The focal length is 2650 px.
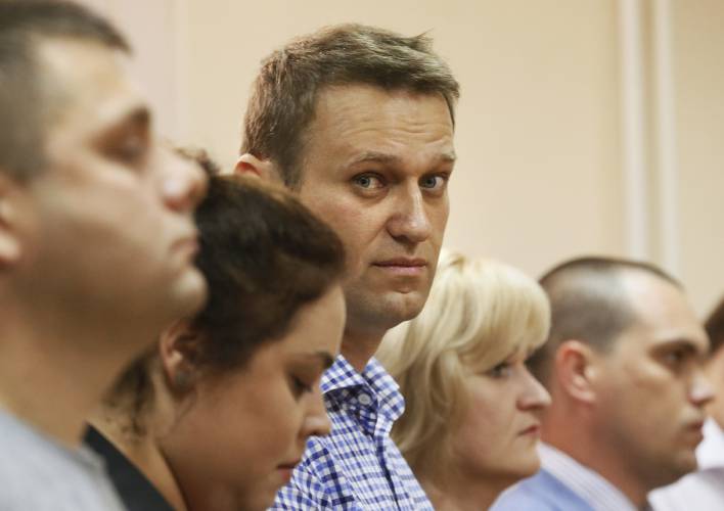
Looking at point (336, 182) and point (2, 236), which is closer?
point (2, 236)

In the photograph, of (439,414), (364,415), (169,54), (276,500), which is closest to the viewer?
(276,500)

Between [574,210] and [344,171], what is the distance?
4.92 metres

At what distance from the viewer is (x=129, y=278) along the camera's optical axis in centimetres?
211

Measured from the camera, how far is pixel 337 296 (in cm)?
318

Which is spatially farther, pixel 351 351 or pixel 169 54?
pixel 169 54

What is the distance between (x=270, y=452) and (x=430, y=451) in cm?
237

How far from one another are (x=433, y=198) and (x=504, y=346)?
1.10 metres

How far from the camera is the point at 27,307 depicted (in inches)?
81.7

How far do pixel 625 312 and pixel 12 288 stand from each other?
169 inches

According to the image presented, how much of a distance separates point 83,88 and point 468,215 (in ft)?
21.9

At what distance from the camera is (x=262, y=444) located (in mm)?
3041

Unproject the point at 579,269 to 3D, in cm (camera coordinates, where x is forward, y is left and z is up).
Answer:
(644, -53, -3)

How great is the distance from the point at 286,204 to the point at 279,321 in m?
0.14

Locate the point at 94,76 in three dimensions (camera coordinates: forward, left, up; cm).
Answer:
(214, 22, 15)

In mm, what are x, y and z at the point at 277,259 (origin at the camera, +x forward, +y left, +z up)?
(2986, 95, -4)

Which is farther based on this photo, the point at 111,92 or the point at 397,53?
the point at 397,53

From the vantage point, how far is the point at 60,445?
6.87 feet

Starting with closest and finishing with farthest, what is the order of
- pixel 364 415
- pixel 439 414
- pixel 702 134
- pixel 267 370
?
1. pixel 267 370
2. pixel 364 415
3. pixel 439 414
4. pixel 702 134

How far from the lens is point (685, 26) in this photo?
9.79 metres

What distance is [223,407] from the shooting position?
3.01 metres

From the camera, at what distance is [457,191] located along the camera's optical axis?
870 centimetres

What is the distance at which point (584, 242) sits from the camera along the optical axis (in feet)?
30.1
